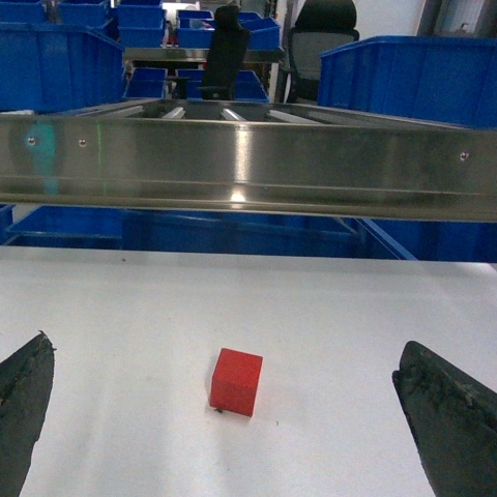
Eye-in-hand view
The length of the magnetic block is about five centimetres.
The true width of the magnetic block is three centimetres.
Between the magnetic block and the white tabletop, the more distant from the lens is the white tabletop.
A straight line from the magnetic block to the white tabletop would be fifteen centimetres long.
